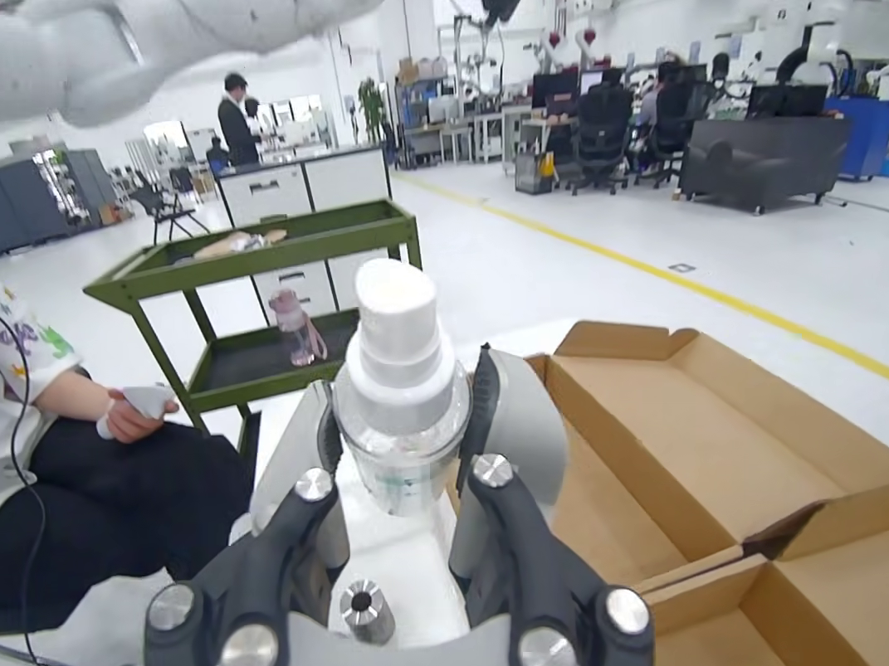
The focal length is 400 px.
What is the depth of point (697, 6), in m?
3.936
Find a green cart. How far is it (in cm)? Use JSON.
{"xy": [264, 262], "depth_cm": 84.0}
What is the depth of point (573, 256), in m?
2.550
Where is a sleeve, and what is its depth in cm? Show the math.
Pixel: (366, 612)
Endpoints: (346, 624), (387, 604)
Size in the image = sqrt((387 - 346)**2 + (624 - 604)**2) = 46 px
True size ~ 3.7 cm
Depth = focal length * true size / size in the image = 400 * 3.7 / 46 = 32.2 cm
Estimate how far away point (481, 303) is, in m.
2.230
